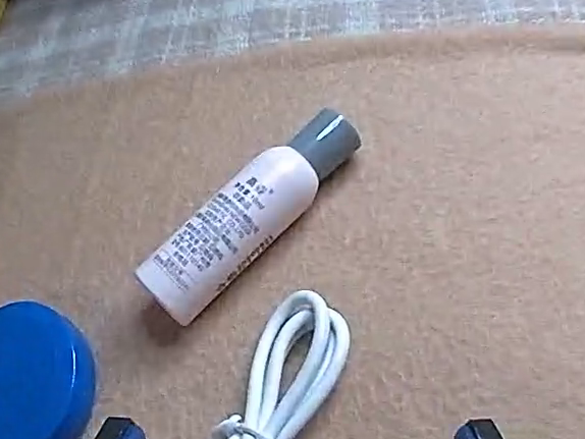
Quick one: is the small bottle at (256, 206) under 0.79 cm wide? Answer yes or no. no
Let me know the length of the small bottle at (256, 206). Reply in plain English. I make the small bottle at (256, 206) about 7.1 cm.
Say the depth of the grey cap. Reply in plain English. Around 17.0 cm.
